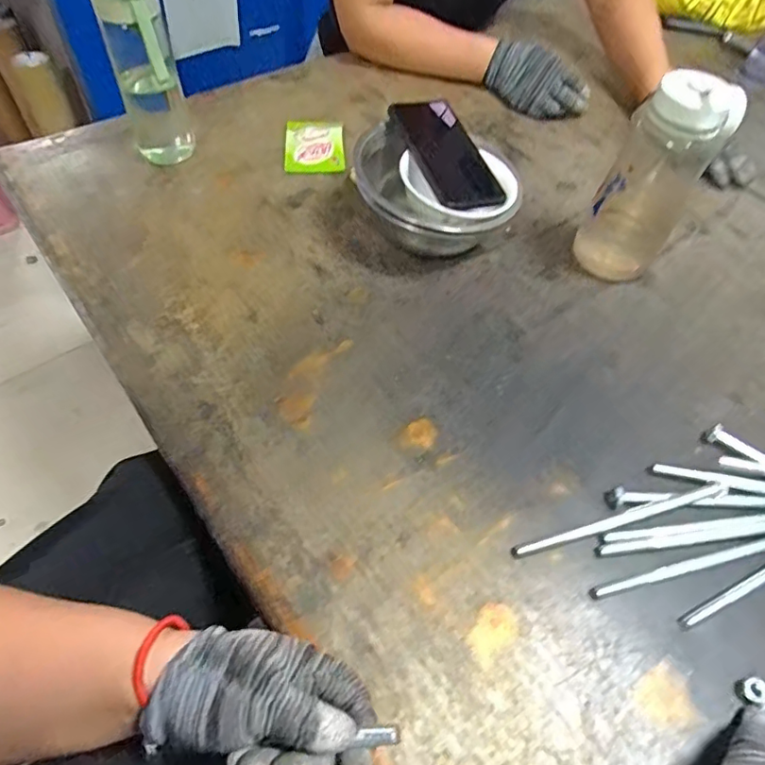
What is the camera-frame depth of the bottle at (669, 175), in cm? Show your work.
Edges: (712, 74), (589, 274)
Real size across the line of sight ≈ 24.3 cm
Size in the image = sqrt((712 - 589)^2 + (274 - 74)^2) = 235 px
Focal length ≈ 540 px
Depth = focal length * real size / size in the image = 540 * 24.3 / 235 = 55.8 cm
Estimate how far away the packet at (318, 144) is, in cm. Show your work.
Edges: (284, 148), (344, 148)
Real size across the line of sight ≈ 8.0 cm
Size in the image = 344 - 284 = 60 px
Depth = focal length * real size / size in the image = 540 * 8.0 / 60 = 72.0 cm
